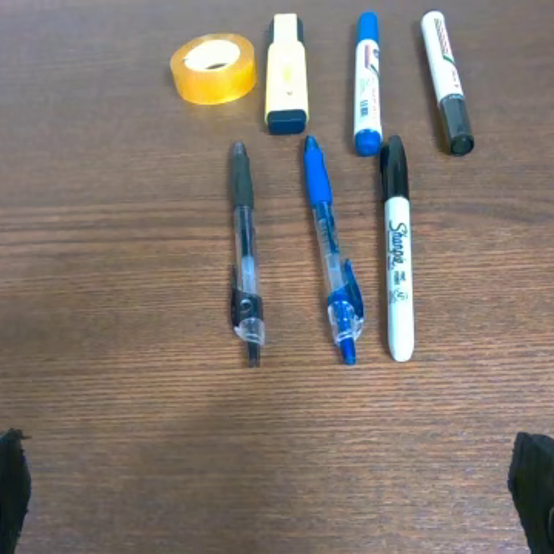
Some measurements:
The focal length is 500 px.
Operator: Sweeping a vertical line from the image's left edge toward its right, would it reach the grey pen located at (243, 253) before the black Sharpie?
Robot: Yes.
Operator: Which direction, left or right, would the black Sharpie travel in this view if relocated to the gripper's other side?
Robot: Left.
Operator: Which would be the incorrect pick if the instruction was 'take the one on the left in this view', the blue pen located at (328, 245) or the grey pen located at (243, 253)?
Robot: The blue pen.
